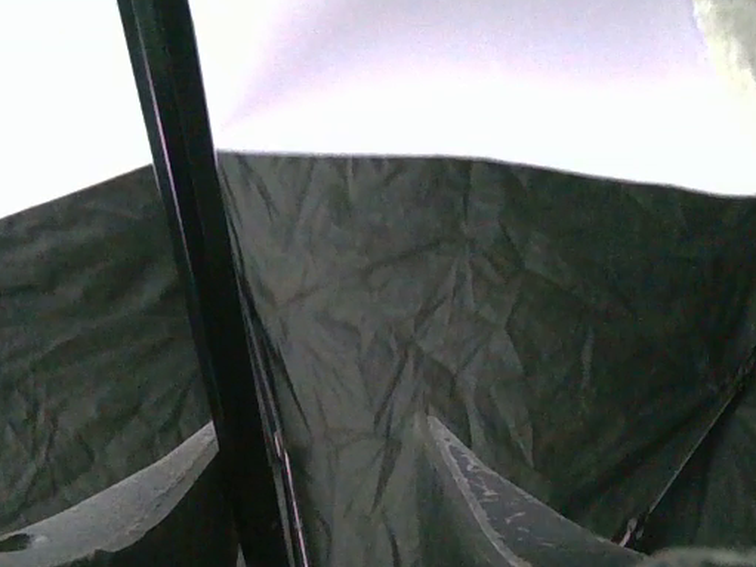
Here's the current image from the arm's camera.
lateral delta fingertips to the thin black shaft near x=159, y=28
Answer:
0.020 metres to the left
